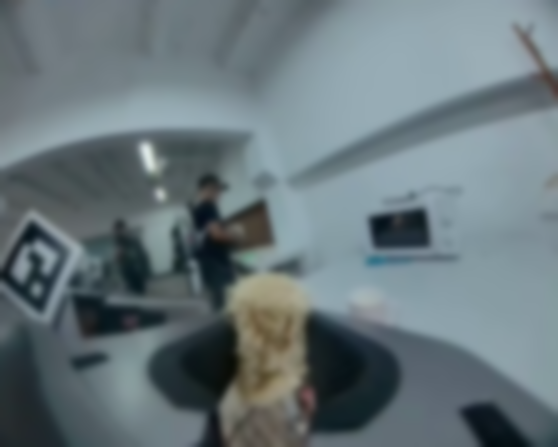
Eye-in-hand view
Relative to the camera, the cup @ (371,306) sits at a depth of 0.29 m.
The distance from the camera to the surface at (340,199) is 1.39 m.
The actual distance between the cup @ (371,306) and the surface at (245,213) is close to 2.87 m.
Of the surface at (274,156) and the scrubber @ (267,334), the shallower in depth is the scrubber @ (267,334).
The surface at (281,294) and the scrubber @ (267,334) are 0.03 m apart.
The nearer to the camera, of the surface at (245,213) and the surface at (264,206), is the surface at (264,206).
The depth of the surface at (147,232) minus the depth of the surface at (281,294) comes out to 4.32 m.
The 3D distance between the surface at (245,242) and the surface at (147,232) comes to 3.76 m.
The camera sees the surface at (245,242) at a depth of 3.26 m.
